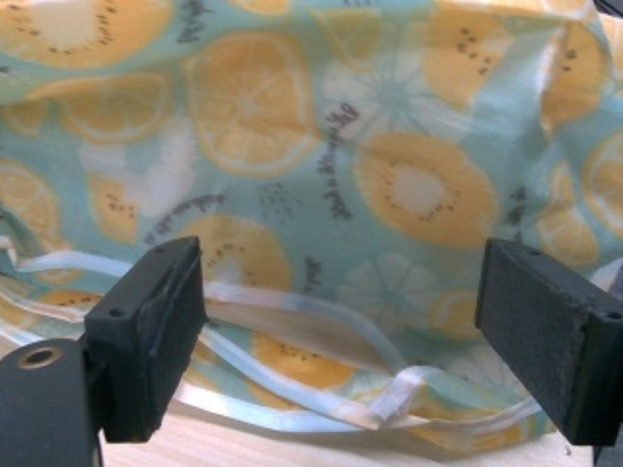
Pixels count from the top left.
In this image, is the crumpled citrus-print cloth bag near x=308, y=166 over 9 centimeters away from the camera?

yes

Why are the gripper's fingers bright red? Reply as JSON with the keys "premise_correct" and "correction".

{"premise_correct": false, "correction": "The gripper's fingers are dark grey or black, not bright red."}

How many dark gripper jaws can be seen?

There are two dark gripper jaws in view.

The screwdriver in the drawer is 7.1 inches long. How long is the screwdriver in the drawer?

The screwdriver in the drawer is 7.1 inches long.

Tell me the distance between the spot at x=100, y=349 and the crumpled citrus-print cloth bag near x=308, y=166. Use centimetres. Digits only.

7.8

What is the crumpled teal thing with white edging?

It is a piece of fabric, possibly a bag, with a fruit print.

